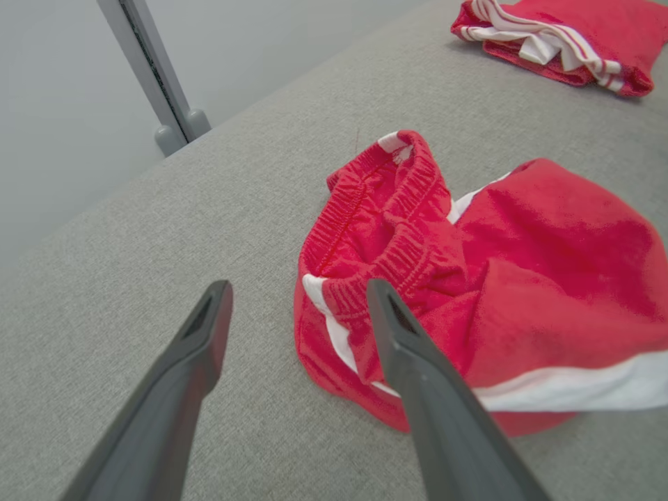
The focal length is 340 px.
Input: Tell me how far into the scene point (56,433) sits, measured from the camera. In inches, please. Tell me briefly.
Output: Its depth is about 7.0 inches.
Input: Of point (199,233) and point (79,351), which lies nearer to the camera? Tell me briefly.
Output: Going with point (79,351).
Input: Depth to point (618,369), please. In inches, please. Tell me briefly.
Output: Estimated at 4.4 inches.
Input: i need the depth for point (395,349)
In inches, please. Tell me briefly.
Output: I'd estimate 3.1 inches.
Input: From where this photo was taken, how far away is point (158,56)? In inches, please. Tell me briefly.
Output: 23.4 inches from the camera.
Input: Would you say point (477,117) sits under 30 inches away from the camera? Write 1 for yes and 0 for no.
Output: 1
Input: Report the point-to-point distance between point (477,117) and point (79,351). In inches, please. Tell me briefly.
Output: It comes to 14.3 inches.
